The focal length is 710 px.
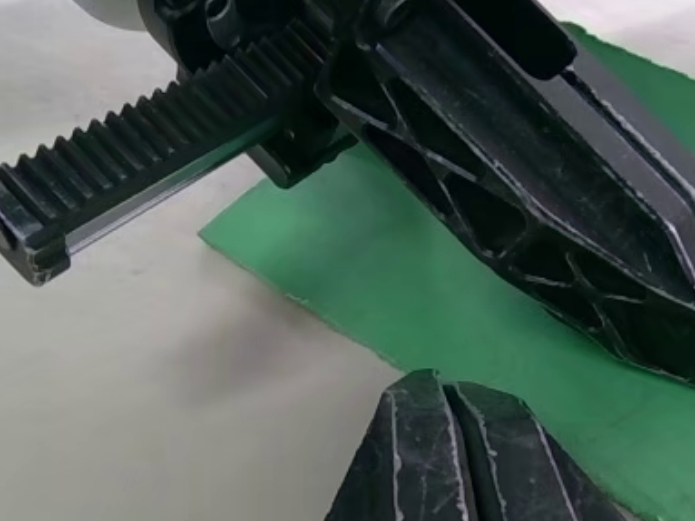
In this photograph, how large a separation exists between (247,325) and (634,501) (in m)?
0.066

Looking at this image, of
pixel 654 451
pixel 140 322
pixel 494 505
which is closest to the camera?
pixel 494 505

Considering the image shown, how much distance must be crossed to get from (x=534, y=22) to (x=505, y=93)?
0.011 m

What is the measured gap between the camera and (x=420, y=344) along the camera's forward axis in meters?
0.107

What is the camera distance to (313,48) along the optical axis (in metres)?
0.113

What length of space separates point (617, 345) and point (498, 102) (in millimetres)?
40

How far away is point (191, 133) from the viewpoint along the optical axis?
106 millimetres

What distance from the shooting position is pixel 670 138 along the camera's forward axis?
9.9 cm

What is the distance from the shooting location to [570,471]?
0.069 m

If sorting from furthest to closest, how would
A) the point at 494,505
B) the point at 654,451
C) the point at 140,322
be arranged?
1. the point at 140,322
2. the point at 654,451
3. the point at 494,505

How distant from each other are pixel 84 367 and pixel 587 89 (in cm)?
9.3

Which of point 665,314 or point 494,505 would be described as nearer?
point 494,505

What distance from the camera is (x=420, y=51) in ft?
0.329

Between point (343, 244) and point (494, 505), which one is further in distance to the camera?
point (343, 244)

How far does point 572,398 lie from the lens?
0.104 metres

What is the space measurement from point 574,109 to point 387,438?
52 mm

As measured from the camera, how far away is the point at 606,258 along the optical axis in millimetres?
93

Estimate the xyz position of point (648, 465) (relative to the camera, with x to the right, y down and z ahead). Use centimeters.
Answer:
(3.9, 2.7, 8.8)

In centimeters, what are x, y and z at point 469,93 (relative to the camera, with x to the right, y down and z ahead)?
(1.7, -2.3, 9.8)

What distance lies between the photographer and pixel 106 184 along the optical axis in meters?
0.100

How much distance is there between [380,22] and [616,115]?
1.37 inches

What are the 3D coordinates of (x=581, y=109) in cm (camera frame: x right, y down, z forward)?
(3.1, -2.0, 9.5)

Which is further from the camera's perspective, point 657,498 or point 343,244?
point 343,244
